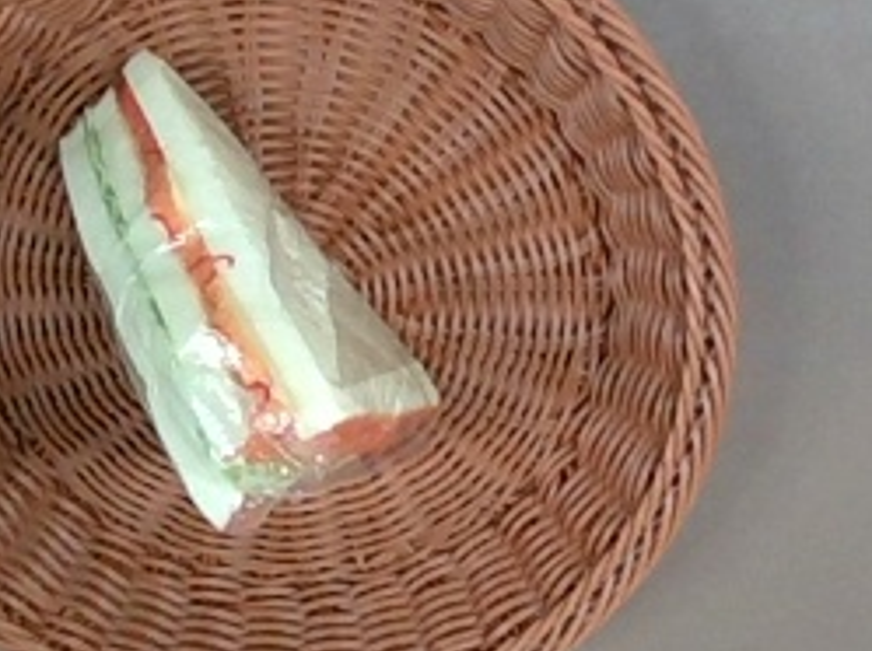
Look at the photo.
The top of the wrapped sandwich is 126 mm above the work surface.
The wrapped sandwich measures 62 mm across.
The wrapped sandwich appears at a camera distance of 363 mm.
